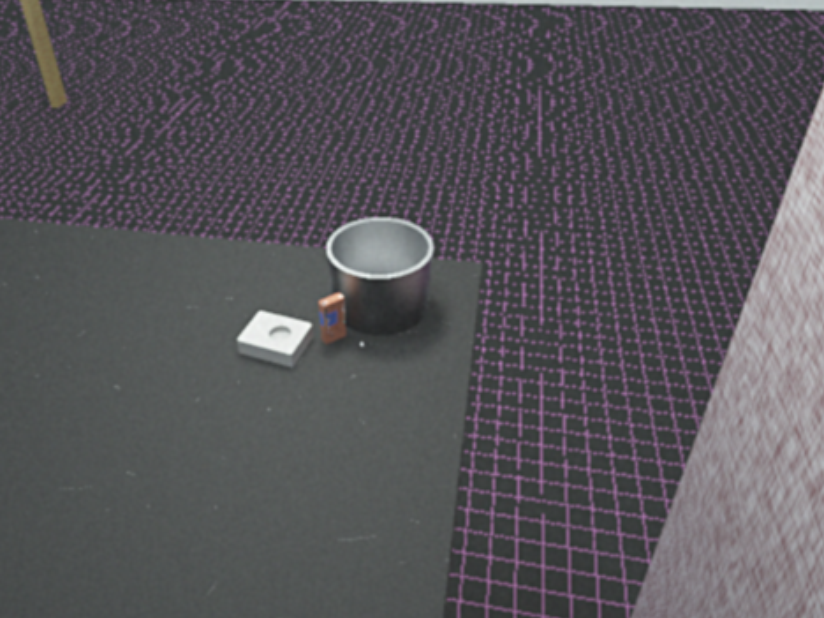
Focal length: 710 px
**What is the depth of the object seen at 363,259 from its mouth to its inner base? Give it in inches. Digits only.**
3

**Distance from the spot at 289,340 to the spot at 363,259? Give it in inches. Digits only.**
7

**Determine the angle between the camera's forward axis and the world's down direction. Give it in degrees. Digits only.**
51

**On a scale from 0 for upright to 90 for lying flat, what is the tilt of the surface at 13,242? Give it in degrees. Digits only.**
90

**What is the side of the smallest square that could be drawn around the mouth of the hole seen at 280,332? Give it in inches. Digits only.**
1

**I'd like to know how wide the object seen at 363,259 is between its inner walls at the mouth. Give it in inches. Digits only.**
5

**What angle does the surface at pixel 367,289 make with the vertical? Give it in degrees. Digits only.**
2

